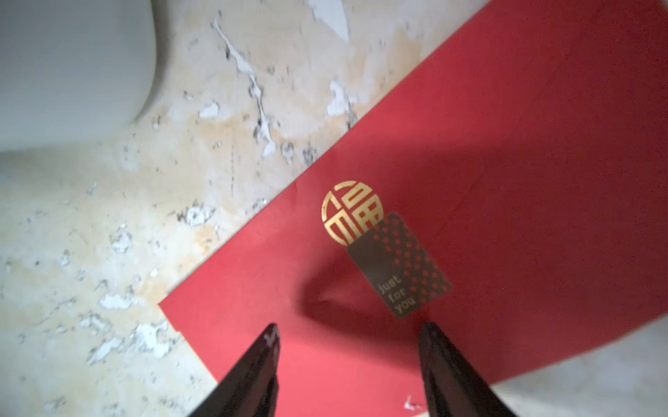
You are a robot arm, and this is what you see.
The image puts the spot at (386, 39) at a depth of 3.3 inches.
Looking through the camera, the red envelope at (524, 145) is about 3.1 inches away.
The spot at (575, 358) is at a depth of 3.4 inches.
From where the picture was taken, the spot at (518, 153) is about 3.1 inches away.
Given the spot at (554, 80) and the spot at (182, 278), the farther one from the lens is the spot at (182, 278).
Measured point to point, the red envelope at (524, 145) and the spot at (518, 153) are 0.1 inches apart.
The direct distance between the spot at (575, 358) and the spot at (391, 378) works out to 2.7 inches.
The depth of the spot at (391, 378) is 4.1 inches.
